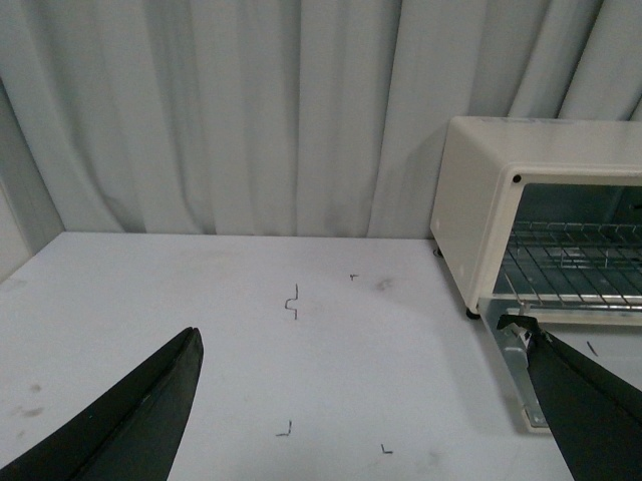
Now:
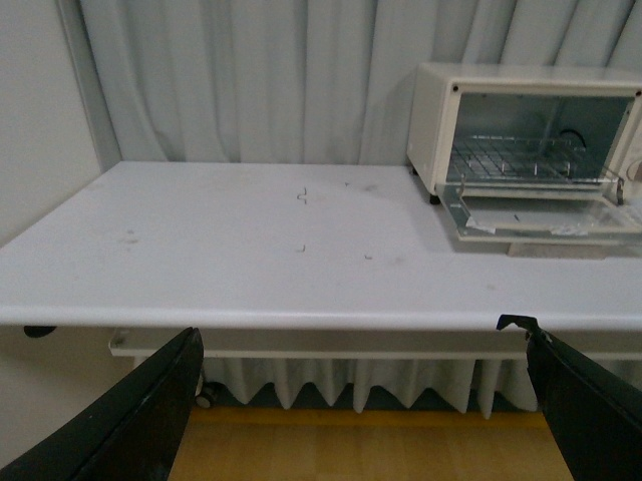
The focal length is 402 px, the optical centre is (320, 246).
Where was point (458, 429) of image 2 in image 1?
hidden
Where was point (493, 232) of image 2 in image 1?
hidden
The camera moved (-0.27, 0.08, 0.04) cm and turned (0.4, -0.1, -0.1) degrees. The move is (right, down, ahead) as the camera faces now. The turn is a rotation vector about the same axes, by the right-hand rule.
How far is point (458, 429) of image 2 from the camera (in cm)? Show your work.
Same point in image 1: hidden, so can't triangulate
Depth ≈ 97.3 cm
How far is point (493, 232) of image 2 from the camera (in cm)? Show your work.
Same point in image 1: hidden, so can't triangulate
Depth ≈ 51.3 cm
